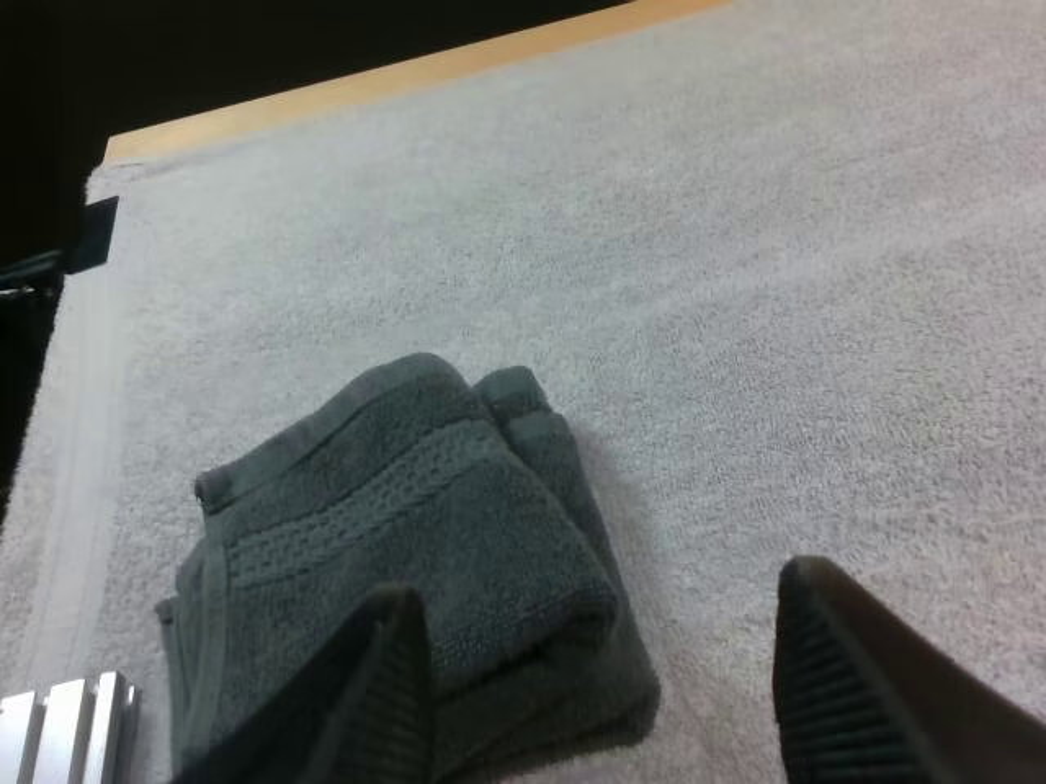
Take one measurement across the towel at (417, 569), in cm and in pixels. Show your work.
True size ≈ 17.3 cm
Opposite edges: (163, 637), (599, 521)
Apparent size = √((599 - 163)² + (637 - 521)²) = 451 px
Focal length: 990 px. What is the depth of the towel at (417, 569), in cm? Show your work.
Depth = focal length × true size / apparent size = 990 × 17.3 / 451 = 38.0 cm
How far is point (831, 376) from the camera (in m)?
0.412
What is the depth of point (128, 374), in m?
0.498
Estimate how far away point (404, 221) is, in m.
0.535
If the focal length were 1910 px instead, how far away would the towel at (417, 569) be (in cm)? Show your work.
Depth = focal length × true size / apparent size = 1910 × 17.3 / 451 = 73.3 cm
